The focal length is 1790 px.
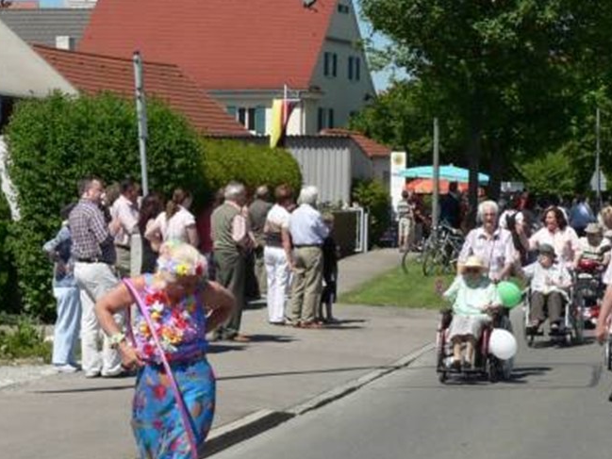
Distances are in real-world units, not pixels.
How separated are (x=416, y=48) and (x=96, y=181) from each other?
27129 mm

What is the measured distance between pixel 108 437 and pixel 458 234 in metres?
25.0

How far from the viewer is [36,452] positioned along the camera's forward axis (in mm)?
11756

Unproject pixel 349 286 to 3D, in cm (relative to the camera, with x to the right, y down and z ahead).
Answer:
(77, 102, 3170)

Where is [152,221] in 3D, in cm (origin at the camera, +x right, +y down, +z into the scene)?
(-147, -7, 1710)

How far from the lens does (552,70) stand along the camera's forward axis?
43023 mm

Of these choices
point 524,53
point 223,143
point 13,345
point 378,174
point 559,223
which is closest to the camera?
point 13,345

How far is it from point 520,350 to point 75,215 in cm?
685

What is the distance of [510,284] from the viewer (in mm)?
17617

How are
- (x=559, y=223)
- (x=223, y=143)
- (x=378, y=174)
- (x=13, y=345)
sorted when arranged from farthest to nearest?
(x=378, y=174) > (x=223, y=143) > (x=559, y=223) > (x=13, y=345)

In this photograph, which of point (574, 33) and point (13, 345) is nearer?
point (13, 345)

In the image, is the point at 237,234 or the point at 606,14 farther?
the point at 606,14

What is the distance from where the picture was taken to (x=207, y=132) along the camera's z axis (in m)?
44.5

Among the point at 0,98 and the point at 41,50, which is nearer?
the point at 0,98

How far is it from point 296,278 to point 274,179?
1130 cm

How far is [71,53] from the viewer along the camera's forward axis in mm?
45030

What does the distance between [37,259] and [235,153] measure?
10.2 m

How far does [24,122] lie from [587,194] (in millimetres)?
51907

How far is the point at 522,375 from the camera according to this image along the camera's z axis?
18128mm

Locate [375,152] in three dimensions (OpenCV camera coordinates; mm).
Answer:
(2587, -2866, 66345)

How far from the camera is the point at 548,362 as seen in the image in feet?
64.2

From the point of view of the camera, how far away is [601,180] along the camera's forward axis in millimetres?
60374

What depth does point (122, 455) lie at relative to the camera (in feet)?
38.8
